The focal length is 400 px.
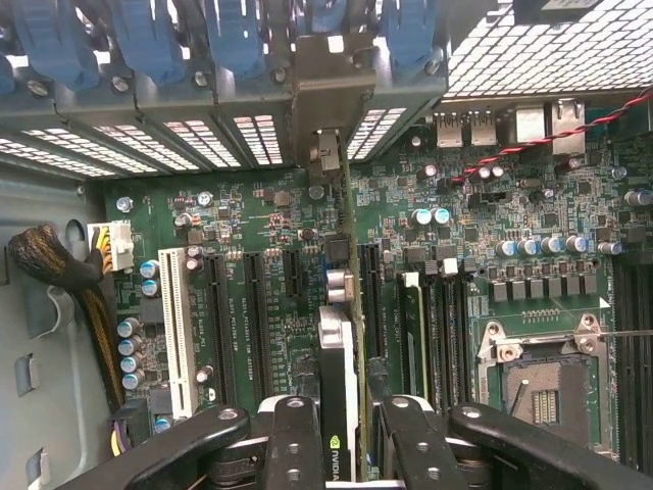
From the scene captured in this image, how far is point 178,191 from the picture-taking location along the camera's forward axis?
0.689ft

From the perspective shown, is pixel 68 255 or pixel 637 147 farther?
pixel 637 147

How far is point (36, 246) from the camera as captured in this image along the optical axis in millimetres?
142

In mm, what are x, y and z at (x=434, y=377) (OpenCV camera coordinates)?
(60, 70, 219)

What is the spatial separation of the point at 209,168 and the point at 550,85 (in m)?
0.16

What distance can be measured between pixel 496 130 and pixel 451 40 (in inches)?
3.81

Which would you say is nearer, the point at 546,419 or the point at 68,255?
the point at 68,255

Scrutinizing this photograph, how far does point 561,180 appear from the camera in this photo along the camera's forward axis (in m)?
0.22

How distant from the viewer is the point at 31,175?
162 millimetres

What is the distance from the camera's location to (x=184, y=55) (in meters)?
0.10

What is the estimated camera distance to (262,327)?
0.704 ft

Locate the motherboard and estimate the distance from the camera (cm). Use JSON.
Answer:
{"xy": [255, 214], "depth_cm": 21.3}

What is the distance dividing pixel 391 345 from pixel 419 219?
0.07 m

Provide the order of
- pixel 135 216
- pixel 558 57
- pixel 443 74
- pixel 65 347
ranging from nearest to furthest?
pixel 443 74 < pixel 558 57 < pixel 65 347 < pixel 135 216

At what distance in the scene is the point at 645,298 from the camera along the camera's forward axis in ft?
0.74

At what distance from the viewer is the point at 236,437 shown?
0.09 metres

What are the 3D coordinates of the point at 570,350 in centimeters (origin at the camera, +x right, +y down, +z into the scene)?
(13.8, 5.7, 22.4)

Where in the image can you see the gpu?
[337, 346]

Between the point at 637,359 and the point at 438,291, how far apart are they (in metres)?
0.12
